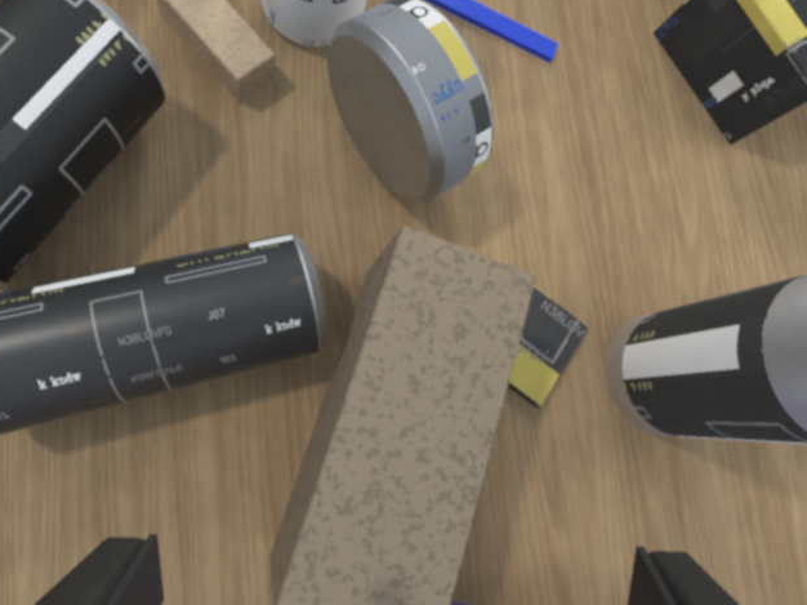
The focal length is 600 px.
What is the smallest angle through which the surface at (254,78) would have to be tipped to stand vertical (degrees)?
1 deg
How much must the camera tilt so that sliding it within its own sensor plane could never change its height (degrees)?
17 deg
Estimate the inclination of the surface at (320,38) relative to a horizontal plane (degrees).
90 deg
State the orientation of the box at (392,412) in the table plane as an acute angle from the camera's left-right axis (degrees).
72 deg
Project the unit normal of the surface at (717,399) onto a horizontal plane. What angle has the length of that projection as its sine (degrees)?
90 deg
